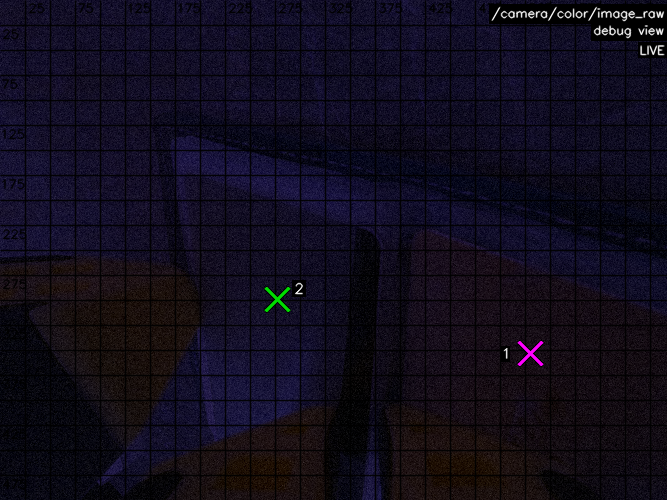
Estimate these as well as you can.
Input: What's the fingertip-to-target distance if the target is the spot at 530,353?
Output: 44 mm
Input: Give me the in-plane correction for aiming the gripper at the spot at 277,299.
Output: 18 mm left, 23 mm up
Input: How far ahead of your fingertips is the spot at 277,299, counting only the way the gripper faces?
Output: 14 mm
